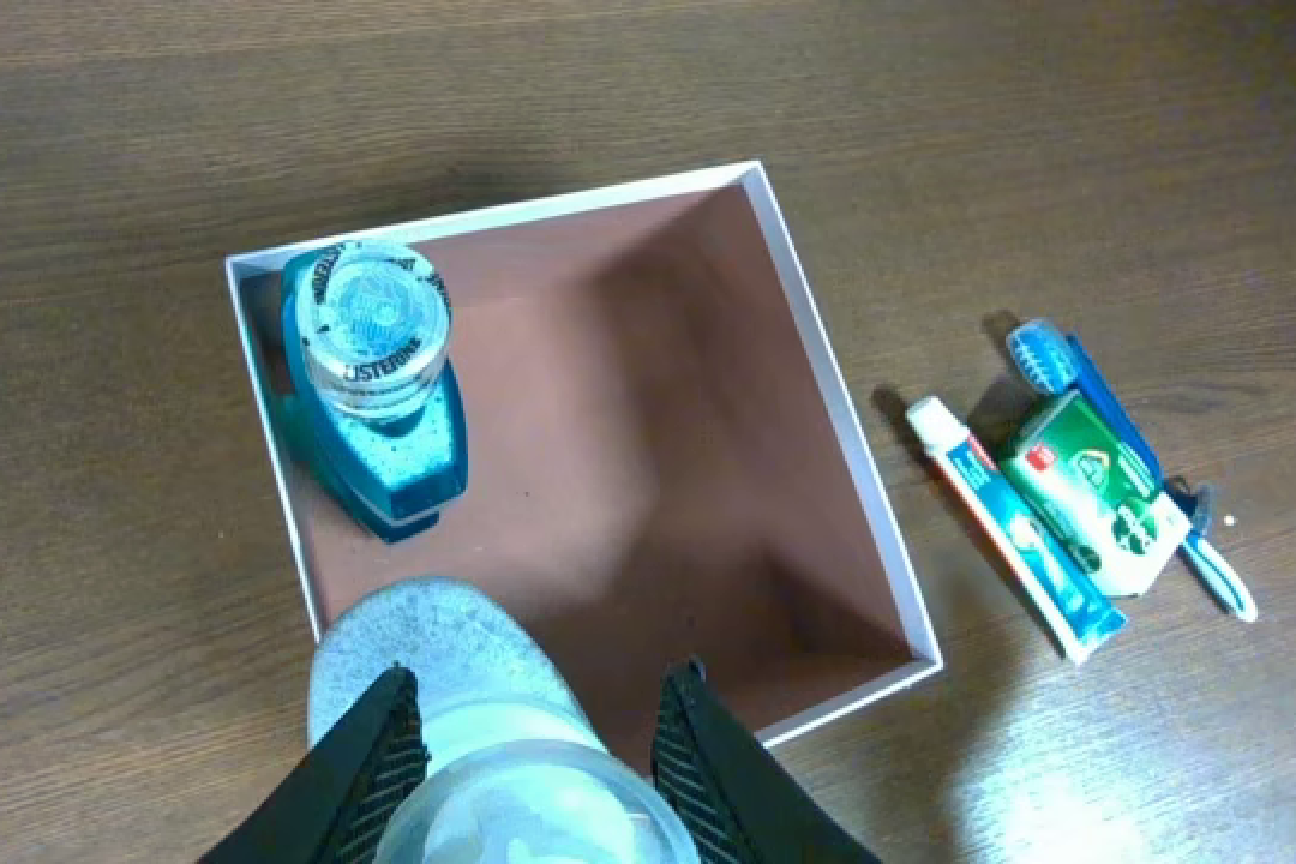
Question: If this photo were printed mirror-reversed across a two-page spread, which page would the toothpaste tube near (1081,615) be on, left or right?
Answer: left

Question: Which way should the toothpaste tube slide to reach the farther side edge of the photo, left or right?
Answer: left

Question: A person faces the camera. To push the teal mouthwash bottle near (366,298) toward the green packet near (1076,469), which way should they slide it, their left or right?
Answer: left

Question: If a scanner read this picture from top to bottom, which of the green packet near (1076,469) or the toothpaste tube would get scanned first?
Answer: the green packet

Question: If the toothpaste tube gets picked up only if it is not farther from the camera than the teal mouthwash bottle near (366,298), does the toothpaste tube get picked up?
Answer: no

